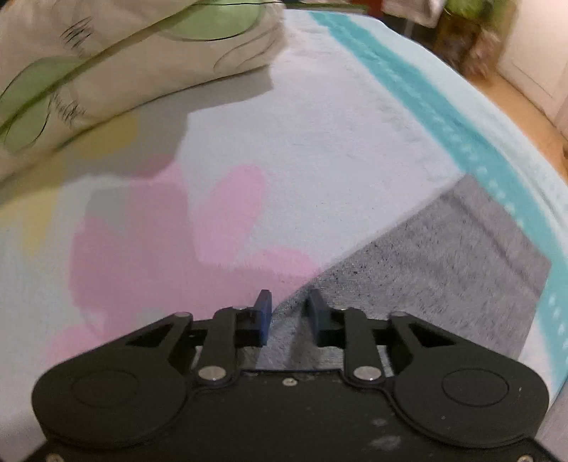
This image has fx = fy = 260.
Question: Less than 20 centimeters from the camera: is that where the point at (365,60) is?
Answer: no

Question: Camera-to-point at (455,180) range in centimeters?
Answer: about 24.2 centimeters

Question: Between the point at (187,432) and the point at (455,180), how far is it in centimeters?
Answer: about 30.3 centimeters

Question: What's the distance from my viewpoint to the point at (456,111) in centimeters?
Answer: about 32.4 centimeters

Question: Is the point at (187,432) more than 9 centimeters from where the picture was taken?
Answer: no

